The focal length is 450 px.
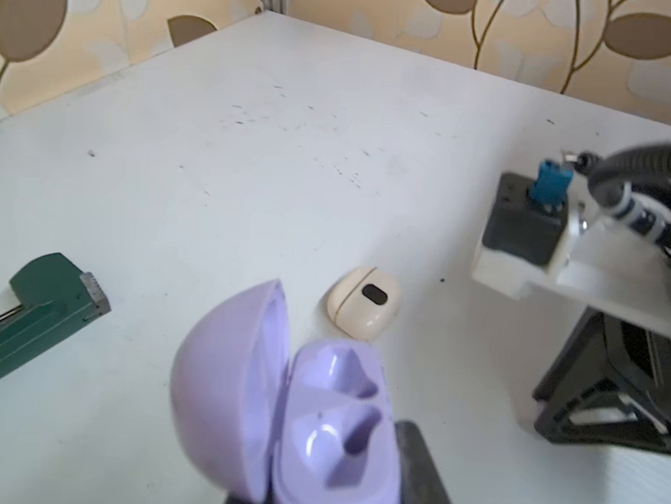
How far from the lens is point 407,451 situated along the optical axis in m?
0.087

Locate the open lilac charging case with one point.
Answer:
[326, 402]

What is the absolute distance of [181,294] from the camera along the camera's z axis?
1.101ft

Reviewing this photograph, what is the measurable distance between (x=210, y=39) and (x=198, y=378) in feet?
2.267

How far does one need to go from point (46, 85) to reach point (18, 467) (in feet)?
1.466

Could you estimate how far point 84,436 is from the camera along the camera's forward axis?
267 mm

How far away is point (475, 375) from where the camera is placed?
0.997 ft

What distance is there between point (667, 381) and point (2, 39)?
0.639 metres

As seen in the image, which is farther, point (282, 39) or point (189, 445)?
point (282, 39)

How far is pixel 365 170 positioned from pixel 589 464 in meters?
0.286

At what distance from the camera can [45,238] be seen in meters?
0.366

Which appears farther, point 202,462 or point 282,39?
point 282,39

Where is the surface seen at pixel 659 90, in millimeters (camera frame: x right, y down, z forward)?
(441, -207, 584)

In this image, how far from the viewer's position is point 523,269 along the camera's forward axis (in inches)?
8.53

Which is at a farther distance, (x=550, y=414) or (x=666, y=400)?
(x=550, y=414)

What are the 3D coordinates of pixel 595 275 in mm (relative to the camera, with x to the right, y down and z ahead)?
(118, 9, 204)

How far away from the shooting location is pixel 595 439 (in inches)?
10.13

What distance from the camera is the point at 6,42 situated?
0.477 metres
